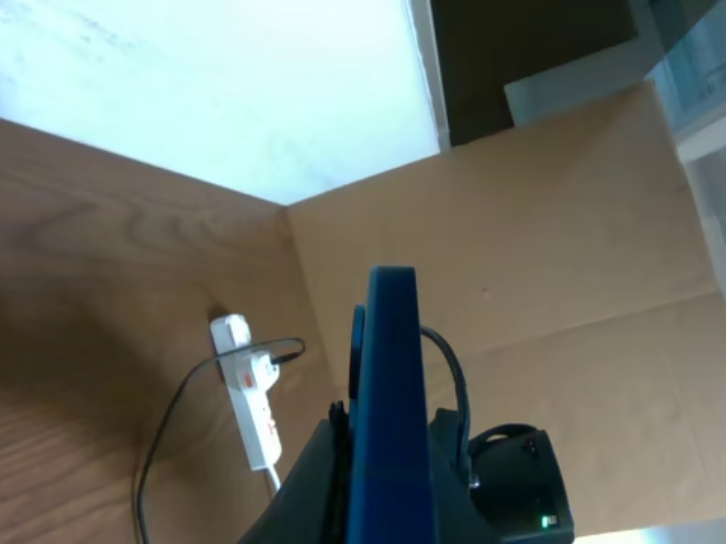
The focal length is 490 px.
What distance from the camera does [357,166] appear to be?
0.919 meters

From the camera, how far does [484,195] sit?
3.142 feet

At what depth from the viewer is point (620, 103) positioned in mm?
893

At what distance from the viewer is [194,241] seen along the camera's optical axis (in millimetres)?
678

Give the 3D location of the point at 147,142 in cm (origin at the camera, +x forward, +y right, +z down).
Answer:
(55.5, -24.1, -14.5)

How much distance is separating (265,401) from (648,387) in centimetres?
69.5

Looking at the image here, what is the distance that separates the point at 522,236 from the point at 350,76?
0.545 meters

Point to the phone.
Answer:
(390,408)

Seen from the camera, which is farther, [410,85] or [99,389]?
[410,85]

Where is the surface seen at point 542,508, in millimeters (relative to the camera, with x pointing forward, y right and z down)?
(263, 97, 129)

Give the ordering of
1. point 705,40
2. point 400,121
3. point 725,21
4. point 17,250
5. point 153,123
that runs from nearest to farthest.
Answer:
point 17,250
point 153,123
point 400,121
point 725,21
point 705,40

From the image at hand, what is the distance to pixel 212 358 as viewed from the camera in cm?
62.4

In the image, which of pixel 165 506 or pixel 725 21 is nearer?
pixel 165 506

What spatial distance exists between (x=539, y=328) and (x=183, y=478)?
68.1 centimetres

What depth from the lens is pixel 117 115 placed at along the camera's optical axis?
18.74 inches

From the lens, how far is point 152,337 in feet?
1.747

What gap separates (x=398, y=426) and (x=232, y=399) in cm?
62.4

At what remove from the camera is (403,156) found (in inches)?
36.68
